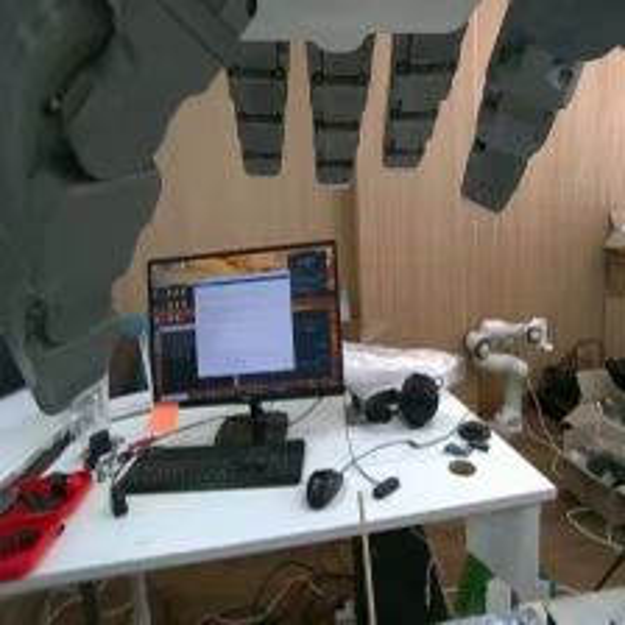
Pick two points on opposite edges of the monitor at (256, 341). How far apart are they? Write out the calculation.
True size ≈ 52.9 cm
Edge pixels: (150, 347), (340, 337)
Apparent size = sqrt((340 - 150)^2 + (347 - 337)^2) = 190 px
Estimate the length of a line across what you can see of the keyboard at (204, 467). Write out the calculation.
True size ≈ 43.1 cm
Edge pixels: (126, 471), (301, 464)
Apparent size = sqrt((301 - 126)^2 + (471 - 464)^2) = 175 px
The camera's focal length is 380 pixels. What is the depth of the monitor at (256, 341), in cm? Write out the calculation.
Depth = focal length * true size / apparent size = 380 * 52.9 / 190 = 105.8 cm
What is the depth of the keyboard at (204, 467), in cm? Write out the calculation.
Depth = focal length * true size / apparent size = 380 * 43.1 / 175 = 93.6 cm
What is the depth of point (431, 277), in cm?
251.0
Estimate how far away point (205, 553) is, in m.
0.699
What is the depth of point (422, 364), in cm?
116.0
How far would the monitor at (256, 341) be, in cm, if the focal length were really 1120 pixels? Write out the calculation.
Depth = focal length * true size / apparent size = 1120 * 52.9 / 190 = 311.8 cm
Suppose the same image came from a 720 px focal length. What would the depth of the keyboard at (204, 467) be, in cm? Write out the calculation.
Depth = focal length * true size / apparent size = 720 * 43.1 / 175 = 177.3 cm
